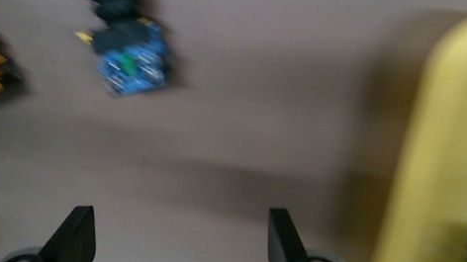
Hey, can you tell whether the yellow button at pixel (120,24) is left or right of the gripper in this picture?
Left.
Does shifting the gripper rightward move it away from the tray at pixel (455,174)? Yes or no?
No.
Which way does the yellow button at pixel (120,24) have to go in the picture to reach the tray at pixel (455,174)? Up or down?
Down.
